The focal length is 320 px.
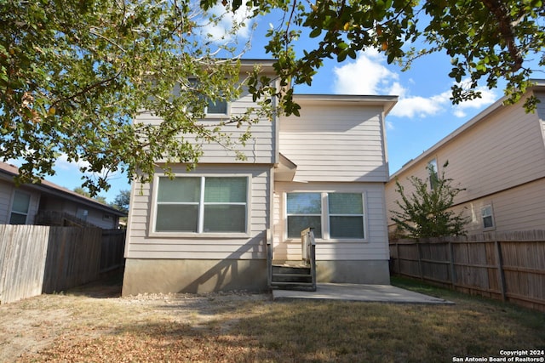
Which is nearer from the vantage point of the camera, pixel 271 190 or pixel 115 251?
pixel 271 190

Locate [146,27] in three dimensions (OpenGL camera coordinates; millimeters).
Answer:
(-1907, 2324, -4871)

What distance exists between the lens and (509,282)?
682cm

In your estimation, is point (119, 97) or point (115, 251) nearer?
point (119, 97)

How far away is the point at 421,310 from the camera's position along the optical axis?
5559 mm

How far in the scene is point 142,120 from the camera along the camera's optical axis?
28.9 feet

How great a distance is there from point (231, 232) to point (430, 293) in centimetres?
508

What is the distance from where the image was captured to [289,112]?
3037mm

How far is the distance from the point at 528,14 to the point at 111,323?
7.27m

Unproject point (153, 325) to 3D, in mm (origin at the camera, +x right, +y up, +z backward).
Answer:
(-1760, -2132, -4785)

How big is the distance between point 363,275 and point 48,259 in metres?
8.27

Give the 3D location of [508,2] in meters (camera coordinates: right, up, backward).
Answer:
(2.55, 1.94, -3.49)

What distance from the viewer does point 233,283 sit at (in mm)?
7793

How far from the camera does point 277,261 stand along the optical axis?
9641 mm

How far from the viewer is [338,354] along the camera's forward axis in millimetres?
3594

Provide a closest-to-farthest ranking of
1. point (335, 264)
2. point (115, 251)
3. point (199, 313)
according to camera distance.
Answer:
1. point (199, 313)
2. point (335, 264)
3. point (115, 251)

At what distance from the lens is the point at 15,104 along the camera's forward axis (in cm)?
359

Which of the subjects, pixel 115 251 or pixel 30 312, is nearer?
pixel 30 312

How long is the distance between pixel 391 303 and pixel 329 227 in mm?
3757

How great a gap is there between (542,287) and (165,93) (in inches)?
305

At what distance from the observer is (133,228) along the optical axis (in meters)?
8.12

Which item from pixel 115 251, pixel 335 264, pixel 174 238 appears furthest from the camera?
pixel 115 251

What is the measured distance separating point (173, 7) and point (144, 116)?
4663mm
